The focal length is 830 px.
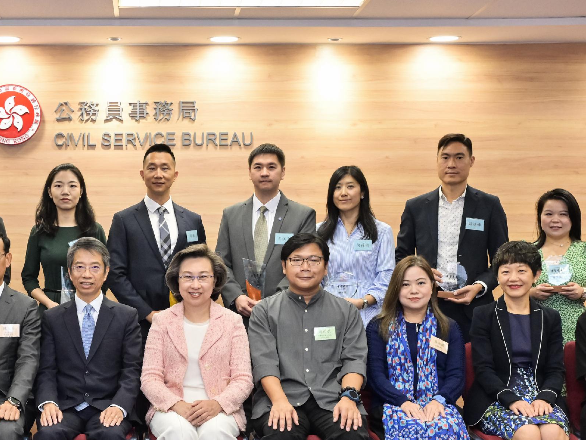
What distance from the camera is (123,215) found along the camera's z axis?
186 inches

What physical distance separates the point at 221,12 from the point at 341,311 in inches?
118

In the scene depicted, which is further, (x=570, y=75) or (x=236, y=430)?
(x=570, y=75)

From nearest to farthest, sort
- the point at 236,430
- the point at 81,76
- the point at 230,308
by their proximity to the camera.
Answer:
the point at 236,430, the point at 230,308, the point at 81,76

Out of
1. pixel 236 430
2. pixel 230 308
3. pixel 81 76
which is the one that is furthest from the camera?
pixel 81 76

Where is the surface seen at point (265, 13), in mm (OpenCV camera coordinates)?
(-231, -1526, 6411)

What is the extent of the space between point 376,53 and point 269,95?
931 mm

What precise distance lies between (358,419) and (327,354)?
362mm

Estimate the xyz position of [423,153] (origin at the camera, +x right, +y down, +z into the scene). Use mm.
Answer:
(1023, -527, 7190)

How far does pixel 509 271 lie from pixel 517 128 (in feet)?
10.2

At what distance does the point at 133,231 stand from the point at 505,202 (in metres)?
3.66

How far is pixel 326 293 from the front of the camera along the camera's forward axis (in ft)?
14.1

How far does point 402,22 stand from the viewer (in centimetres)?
677

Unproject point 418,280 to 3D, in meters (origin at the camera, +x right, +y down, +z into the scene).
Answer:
(0.60, 0.30, 4.28)

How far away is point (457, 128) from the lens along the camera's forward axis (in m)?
7.26

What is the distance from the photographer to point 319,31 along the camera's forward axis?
22.1 ft

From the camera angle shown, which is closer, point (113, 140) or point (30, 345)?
point (30, 345)

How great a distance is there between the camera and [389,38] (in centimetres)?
700

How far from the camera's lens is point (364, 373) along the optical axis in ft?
13.9

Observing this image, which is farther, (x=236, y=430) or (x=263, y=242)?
(x=263, y=242)

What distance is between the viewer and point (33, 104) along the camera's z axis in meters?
6.57

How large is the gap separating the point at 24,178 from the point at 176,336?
3.12m

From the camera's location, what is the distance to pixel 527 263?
14.6ft
